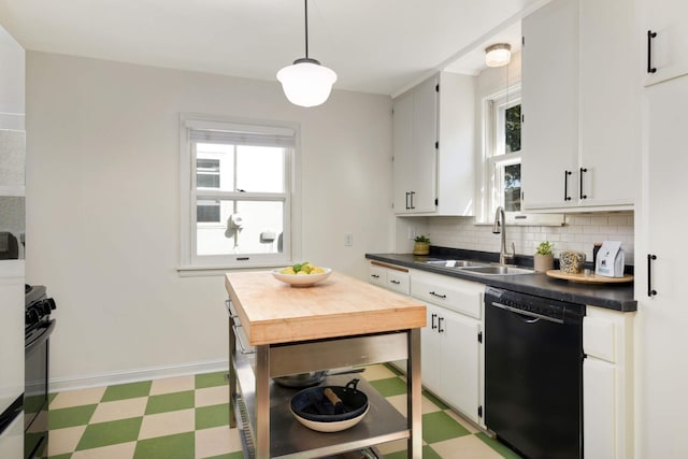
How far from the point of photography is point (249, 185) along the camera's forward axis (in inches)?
145

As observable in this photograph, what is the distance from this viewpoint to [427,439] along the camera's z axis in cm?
238

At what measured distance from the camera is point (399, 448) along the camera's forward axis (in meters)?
2.33

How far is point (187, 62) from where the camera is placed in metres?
3.25

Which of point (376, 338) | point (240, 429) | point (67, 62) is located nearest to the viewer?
point (376, 338)

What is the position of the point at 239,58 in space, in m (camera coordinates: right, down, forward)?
(-0.81, -1.32, 3.18)

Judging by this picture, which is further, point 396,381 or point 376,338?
point 396,381

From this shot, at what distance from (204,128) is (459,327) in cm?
254

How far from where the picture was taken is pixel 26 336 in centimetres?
159

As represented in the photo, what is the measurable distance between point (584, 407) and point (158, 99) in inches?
138

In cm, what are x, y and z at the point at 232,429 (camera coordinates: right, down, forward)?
(-68, 122, 252)

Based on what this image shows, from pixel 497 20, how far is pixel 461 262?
1.77 metres

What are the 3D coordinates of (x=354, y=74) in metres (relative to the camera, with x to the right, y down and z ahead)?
(0.09, -1.33, 3.53)

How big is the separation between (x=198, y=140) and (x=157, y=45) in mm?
770

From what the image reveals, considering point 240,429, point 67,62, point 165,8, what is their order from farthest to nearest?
1. point 67,62
2. point 165,8
3. point 240,429

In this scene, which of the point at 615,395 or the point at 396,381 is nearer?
the point at 615,395

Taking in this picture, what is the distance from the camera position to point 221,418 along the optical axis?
2.65 metres

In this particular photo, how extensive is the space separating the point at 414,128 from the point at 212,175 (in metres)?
1.83

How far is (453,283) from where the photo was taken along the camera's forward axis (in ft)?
8.76

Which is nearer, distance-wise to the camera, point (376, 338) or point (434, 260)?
point (376, 338)

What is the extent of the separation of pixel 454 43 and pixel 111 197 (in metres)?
2.83

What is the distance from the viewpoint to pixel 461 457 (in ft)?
7.23

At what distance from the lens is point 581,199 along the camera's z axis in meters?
2.13
